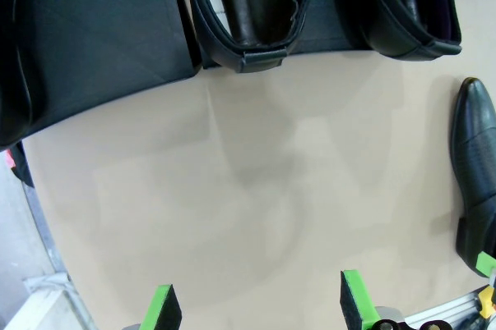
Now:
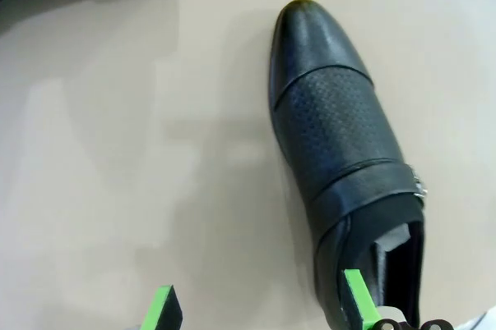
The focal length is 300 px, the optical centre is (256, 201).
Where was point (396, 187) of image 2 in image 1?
out of view
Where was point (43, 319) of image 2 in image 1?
[290, 287]
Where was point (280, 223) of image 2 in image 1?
[445, 208]
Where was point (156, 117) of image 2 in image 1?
[391, 149]
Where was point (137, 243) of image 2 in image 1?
[373, 226]
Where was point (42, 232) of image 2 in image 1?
[306, 227]
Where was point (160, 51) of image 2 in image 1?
[393, 104]
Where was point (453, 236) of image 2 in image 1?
out of view
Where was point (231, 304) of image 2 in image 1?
[415, 257]
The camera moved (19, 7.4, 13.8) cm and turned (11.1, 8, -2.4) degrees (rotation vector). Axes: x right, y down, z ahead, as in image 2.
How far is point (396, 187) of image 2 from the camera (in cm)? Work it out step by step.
Match in image 1: out of view, so can't triangulate
Depth ≈ 16.0 cm
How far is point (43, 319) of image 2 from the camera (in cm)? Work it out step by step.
Match in image 1: (290, 287)
Lens distortion: too large to triangulate
Depth ≈ 21.7 cm
